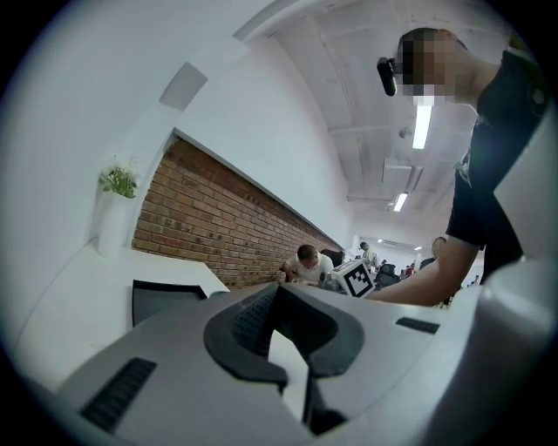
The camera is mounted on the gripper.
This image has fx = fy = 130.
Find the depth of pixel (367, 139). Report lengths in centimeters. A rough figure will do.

It's about 194 cm away.

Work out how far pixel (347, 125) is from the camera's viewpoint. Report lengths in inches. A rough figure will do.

Its depth is about 68 in.

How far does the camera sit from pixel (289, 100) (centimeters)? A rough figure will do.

It's about 110 cm away.

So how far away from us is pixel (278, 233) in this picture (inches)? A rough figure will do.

59 in or so.

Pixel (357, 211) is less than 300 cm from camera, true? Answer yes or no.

no

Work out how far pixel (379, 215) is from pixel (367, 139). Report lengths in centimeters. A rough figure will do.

Straight line: 314 cm.

